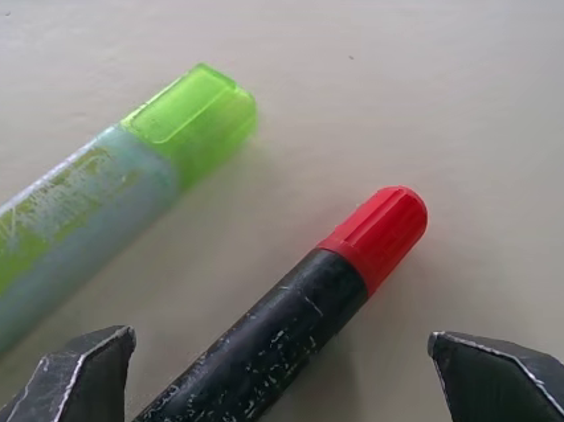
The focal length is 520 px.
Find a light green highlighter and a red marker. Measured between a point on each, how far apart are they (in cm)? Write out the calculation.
Light green highlighter: pixel (52, 242), depth ~ 11.6 cm
Red marker: pixel (264, 347), depth ~ 11.0 cm
Gap across the image ~ 5.2 cm
Depth gap = 11.6 - 11.0 = 0.6 cm
Straight-line distance = sqrt(gap across the image**2 + depth gap**2) = sqrt(5.2**2 + 0.6**2) = 5.2 cm
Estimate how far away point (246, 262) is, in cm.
13.1
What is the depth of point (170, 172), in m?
0.132
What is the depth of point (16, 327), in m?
0.113
